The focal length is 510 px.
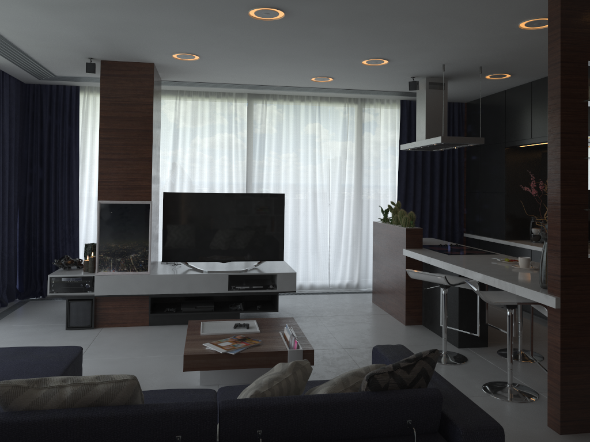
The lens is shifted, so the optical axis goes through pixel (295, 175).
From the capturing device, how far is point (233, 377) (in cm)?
349

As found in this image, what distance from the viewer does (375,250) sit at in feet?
19.6

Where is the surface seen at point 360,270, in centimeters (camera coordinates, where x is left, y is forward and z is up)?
(-88, 681, -127)

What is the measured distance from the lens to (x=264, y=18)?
11.8 ft

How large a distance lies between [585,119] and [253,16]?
221cm

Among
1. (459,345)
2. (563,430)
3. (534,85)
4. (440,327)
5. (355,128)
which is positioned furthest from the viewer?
(355,128)

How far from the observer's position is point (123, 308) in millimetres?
4864

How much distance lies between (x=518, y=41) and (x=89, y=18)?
3306 mm

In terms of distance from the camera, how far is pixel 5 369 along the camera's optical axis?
9.24 feet

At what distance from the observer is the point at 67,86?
615 centimetres

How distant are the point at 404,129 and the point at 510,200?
1641 millimetres

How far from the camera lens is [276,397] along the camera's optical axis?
1806 millimetres

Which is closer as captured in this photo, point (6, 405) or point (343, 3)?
point (6, 405)

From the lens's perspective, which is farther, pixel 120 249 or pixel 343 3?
pixel 120 249

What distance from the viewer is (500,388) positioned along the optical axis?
3411mm

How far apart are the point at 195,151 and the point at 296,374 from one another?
4742 mm

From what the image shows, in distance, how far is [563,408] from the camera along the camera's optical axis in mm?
2827

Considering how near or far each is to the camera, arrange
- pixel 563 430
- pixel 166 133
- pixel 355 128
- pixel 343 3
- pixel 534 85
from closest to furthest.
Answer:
1. pixel 563 430
2. pixel 343 3
3. pixel 534 85
4. pixel 166 133
5. pixel 355 128

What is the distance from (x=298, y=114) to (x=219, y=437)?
5191 mm

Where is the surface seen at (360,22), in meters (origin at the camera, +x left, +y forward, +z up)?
(-0.47, 3.66, 1.11)

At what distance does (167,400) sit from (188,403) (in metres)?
0.82

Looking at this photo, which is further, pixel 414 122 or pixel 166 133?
pixel 414 122

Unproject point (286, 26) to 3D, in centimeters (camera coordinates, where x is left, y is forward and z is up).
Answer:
(7, 378, 111)
